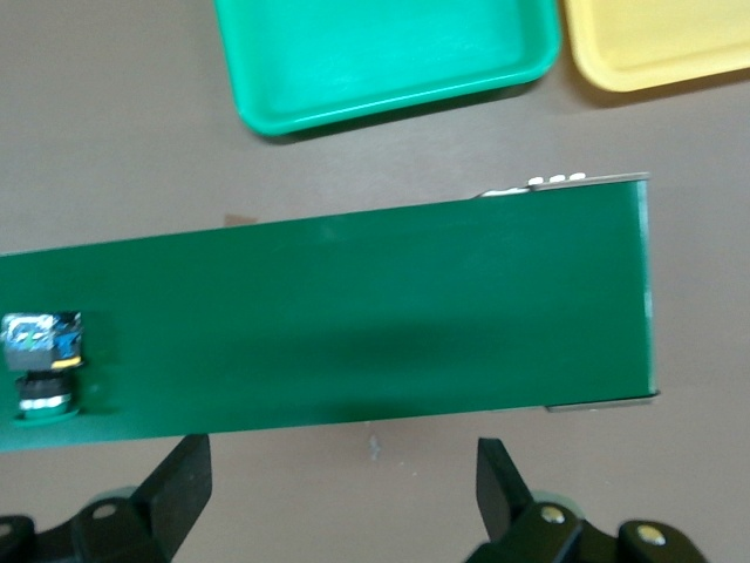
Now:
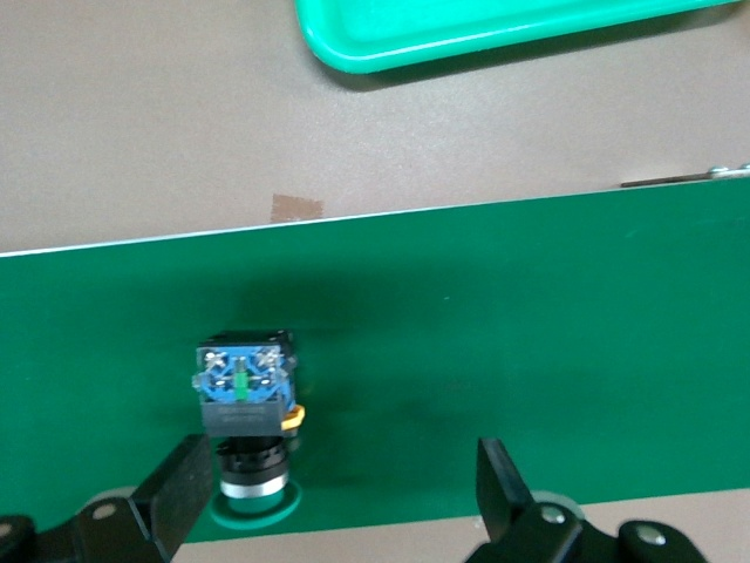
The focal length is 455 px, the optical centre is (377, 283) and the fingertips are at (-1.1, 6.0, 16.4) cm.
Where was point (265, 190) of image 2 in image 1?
[219, 211]
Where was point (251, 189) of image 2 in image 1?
[209, 211]
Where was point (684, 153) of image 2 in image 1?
[504, 181]
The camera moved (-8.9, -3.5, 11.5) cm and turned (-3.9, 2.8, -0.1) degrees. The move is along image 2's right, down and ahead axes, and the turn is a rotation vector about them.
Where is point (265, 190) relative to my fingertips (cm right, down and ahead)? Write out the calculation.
Same point in image 1: (219, 211)
Lens distortion: small
Without the rotation = (219, 211) rotated by (3.9, -2.8, 0.1) degrees = (191, 177)
Parallax in x = 191 − 265 = -74 px
Pixels from centre = 191 − 377 = -186 px
Depth = (focal length × move right − pixels from centre × move ahead) ÷ parallax = (455 × (-8.9) − (-186) × 11.5) ÷ (-74) = (-4049.5 − (-2139)) ÷ (-74) = -1910.5 ÷ (-74) = 25.8 cm
Right of the camera = (x − centre x) × depth ÷ focal length = (265 − 377) × 25.8 ÷ 455 = -6.4 cm
Down from the camera = (y − centre y) × depth ÷ focal length = (190 − 283) × 25.8 ÷ 455 = -5.3 cm
Offset = (right, down, depth) − fingertips = (-6.4, -5.3, 25.8) − (-1.1, 6.0, 16.4) = (-5.3, -11.3, 9.4) cm
Would the fingertips close on that exact spot? no
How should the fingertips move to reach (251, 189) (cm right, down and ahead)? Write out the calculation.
Same point in image 1: (209, 211)
Lens distortion: small
Without the rotation = (209, 211) rotated by (3.9, -2.8, 0.1) degrees = (181, 177)
Parallax in x = 181 − 251 = -70 px
Pixels from centre = 181 − 377 = -196 px
Depth = (focal length × move right − pixels from centre × move ahead) ÷ parallax = (455 × (-8.9) − (-196) × 11.5) ÷ (-70) = (-4049.5 − (-2254)) ÷ (-70) = -1795.5 ÷ (-70) = 25.6 cm
Right of the camera = (x − centre x) × depth ÷ focal length = (251 − 377) × 25.6 ÷ 455 = -7.1 cm
Down from the camera = (y − centre y) × depth ÷ focal length = (189 − 283) × 25.6 ÷ 455 = -5.3 cm
Offset = (right, down, depth) − fingertips = (-7.1, -5.3, 25.6) − (-1.1, 6.0, 16.4) = (-6.0, -11.3, 9.2) cm
Would the fingertips close on that exact spot? no
